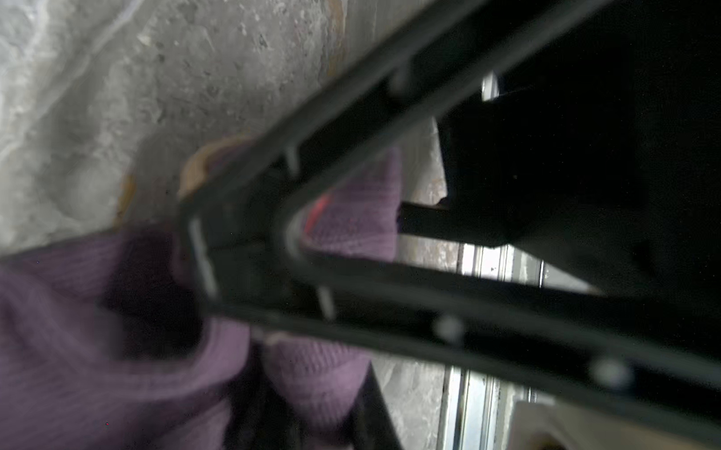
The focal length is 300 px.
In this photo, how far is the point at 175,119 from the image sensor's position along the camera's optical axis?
71 mm

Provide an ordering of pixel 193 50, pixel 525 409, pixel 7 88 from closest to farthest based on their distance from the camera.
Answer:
pixel 7 88, pixel 193 50, pixel 525 409

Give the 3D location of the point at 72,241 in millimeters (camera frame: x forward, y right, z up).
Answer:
(60, -63, -3)

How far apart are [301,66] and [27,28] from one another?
2.53 inches

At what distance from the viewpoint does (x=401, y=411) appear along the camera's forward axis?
0.480 ft

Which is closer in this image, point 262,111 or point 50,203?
point 50,203

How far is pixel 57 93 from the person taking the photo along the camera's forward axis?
56 millimetres

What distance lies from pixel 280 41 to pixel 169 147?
0.147 feet

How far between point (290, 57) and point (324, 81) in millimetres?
14

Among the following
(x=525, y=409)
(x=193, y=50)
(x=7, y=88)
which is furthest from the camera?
(x=525, y=409)

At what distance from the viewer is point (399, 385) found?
0.469 ft

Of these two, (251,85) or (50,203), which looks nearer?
(50,203)

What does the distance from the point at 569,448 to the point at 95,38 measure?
0.15 meters

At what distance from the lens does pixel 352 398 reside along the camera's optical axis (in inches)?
2.57

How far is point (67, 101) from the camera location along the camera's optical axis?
0.06 meters

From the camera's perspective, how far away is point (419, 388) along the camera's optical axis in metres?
0.15

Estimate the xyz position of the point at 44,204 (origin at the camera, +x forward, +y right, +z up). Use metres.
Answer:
(0.057, -0.068, 0.004)

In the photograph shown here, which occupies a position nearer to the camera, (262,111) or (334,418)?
(334,418)

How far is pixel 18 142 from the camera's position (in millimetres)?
53

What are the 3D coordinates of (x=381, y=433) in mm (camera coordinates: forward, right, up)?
(58, 3, -35)

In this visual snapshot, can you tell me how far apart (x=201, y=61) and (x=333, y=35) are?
0.05m

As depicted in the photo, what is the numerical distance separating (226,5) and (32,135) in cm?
5.4

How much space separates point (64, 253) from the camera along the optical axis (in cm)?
5.8
